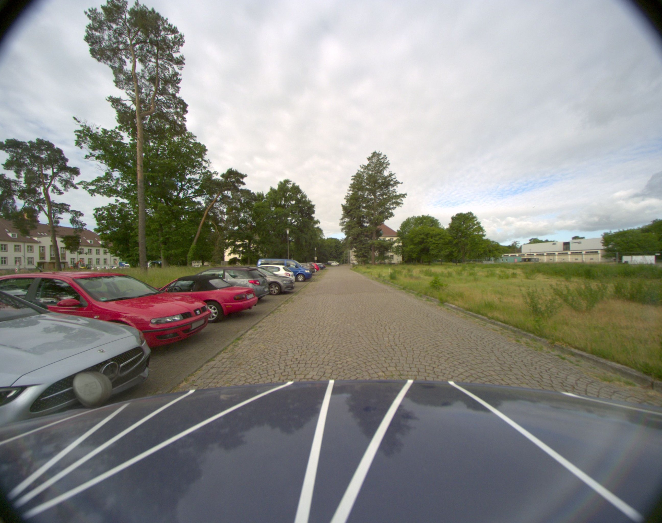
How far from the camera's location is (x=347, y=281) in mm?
20124

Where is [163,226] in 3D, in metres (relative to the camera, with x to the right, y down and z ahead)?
(-31.42, -7.06, 43.30)

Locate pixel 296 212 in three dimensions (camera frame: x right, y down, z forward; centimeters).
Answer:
(-1091, -1578, 7058)

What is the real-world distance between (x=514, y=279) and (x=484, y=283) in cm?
417

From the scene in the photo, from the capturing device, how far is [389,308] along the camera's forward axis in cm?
838

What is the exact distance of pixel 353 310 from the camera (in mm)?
8068

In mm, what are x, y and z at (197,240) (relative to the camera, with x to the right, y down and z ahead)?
(-24213, -4208, 41784)

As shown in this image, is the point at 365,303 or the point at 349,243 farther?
the point at 349,243

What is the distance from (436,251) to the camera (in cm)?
5761

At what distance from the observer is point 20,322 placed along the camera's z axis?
289 centimetres

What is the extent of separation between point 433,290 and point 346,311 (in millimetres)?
5130

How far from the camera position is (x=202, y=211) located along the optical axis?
1992 inches

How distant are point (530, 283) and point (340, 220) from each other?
52556mm

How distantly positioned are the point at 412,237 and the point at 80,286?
69844 millimetres

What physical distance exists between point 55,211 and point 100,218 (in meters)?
16.8

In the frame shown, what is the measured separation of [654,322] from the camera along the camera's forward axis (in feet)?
18.9

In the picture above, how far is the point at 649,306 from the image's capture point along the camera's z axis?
6.89 metres

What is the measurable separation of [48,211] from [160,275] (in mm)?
41586

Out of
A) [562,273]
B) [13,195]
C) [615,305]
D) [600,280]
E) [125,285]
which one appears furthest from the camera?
[13,195]

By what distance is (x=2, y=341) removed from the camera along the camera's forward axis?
2434 mm

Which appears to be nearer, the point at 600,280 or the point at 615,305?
the point at 615,305

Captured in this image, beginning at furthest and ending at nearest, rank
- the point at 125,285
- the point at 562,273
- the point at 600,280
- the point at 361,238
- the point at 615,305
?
1. the point at 361,238
2. the point at 562,273
3. the point at 600,280
4. the point at 615,305
5. the point at 125,285

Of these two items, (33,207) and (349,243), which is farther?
(349,243)
